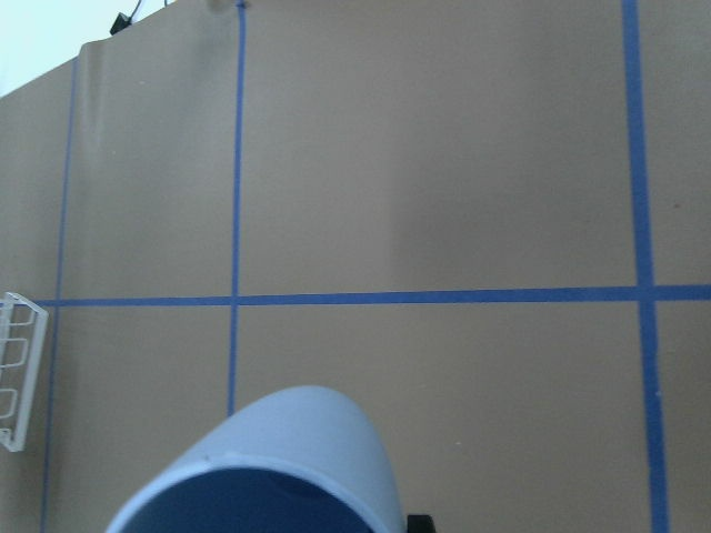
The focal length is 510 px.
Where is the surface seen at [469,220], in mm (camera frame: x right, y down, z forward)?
(89, -35, 401)

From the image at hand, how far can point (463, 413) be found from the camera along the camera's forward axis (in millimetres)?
385

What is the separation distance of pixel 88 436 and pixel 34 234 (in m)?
0.323

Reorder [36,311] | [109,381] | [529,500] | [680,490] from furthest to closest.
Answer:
[36,311], [109,381], [529,500], [680,490]

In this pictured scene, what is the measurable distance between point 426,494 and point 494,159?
26.4 cm

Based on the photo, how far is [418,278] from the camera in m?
0.418

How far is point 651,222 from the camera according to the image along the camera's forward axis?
1.095ft

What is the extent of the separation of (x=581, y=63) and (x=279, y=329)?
0.336 m

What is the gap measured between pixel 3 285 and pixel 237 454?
2.782 ft

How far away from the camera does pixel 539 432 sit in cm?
35.5

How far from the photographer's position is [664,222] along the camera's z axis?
330 millimetres

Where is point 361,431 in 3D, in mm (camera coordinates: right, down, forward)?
(2, 56, 171)

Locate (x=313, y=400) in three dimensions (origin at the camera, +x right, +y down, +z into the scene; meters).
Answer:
(-0.014, 0.046, 0.173)

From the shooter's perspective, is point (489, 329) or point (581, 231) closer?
point (581, 231)

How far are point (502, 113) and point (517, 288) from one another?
136 millimetres

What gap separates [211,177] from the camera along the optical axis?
1.861 ft

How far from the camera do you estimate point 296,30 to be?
0.524 m

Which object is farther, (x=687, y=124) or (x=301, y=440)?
(x=687, y=124)

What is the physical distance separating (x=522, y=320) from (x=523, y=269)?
0.122ft

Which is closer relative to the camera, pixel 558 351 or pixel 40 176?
pixel 558 351

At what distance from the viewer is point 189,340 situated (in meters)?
0.556

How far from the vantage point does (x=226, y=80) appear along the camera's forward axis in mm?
572

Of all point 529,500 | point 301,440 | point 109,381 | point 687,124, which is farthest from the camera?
point 109,381
